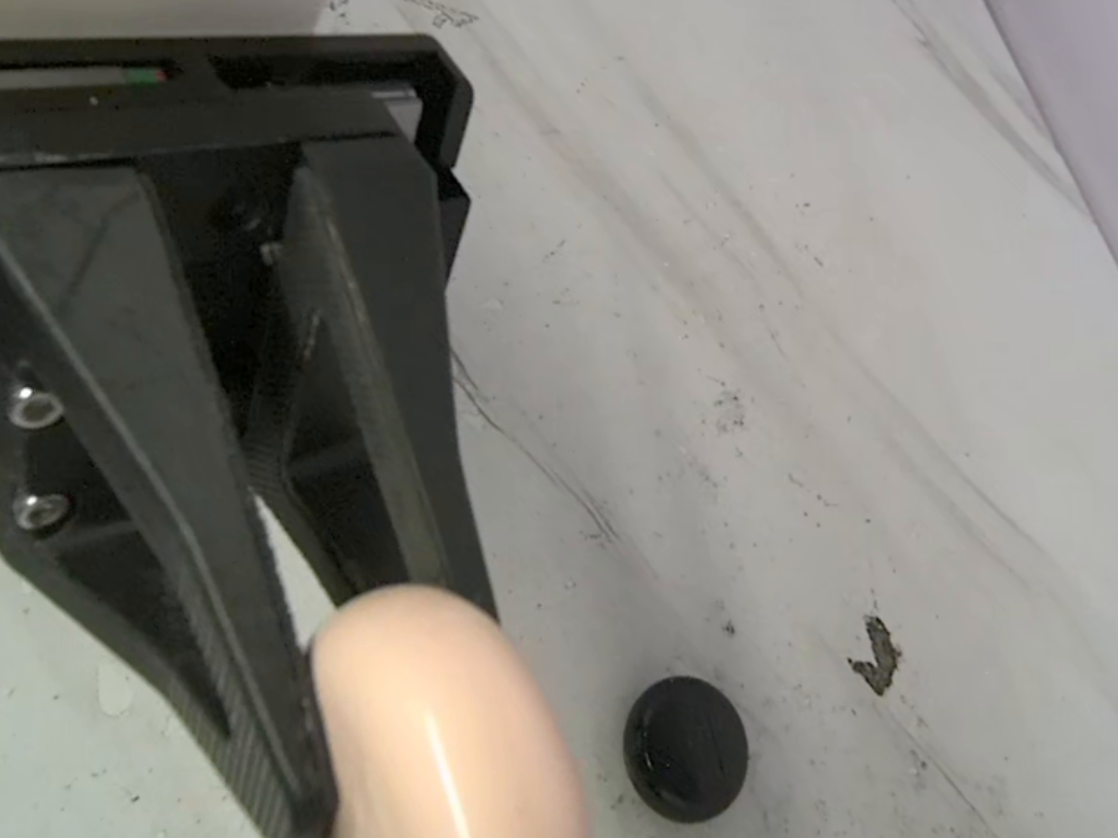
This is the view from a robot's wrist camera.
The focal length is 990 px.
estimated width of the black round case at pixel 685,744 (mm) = 48
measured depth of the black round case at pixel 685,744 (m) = 0.373
